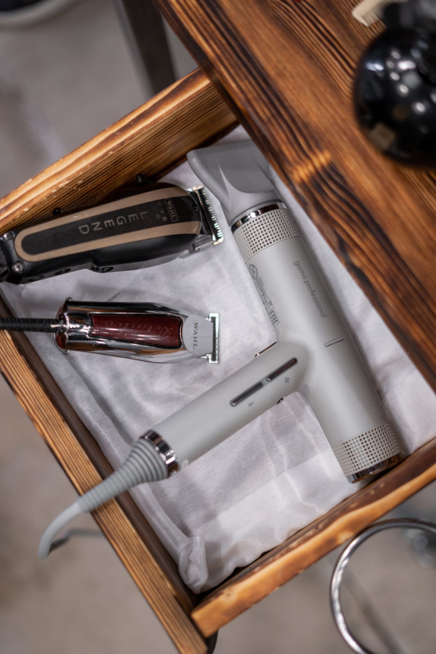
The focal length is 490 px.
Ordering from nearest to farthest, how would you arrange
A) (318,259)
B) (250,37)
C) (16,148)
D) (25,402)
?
(250,37), (25,402), (318,259), (16,148)

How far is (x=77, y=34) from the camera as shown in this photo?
1.02 meters

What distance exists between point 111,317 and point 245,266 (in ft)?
0.51

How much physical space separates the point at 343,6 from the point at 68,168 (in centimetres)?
26

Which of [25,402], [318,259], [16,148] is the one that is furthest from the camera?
[16,148]

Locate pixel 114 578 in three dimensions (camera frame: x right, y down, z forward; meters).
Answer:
(-0.18, 0.44, 0.86)

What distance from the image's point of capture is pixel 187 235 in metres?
0.51

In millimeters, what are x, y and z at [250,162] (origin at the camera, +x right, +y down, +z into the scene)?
(33, -167, 499)

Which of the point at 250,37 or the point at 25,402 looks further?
the point at 25,402

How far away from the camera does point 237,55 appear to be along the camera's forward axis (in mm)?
366

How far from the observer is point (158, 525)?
18.9 inches

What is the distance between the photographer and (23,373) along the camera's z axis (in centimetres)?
44

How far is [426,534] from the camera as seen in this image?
55 cm

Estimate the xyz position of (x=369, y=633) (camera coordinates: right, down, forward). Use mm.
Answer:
(171, 347, 557)

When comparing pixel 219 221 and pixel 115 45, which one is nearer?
pixel 219 221

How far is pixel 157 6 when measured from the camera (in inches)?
16.0

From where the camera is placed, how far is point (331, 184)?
1.13ft

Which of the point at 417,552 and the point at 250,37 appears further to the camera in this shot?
the point at 417,552

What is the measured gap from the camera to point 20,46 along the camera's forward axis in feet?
3.38

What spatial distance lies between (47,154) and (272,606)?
914mm

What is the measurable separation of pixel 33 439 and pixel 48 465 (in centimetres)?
6

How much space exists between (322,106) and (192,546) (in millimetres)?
402

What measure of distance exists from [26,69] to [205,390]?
87 centimetres
